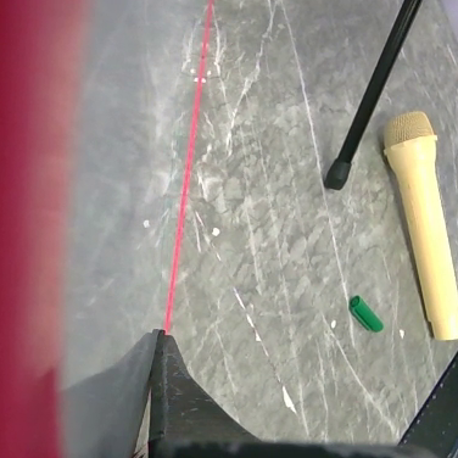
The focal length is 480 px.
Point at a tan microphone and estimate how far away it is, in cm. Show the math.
Pixel: (411, 139)
Endpoints: (406, 114), (438, 338)
Apparent span = sqrt((438 - 406)^2 + (338 - 114)^2) = 226 px
Real span: about 23.0 cm
Distance from the camera = focal length * real span / apparent span = 480 * 23.0 / 226 = 48.8 cm
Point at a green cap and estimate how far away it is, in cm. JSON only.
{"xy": [359, 310], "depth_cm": 42.4}
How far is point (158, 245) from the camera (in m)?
0.315
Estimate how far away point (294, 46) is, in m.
0.443
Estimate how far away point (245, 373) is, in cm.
34.4
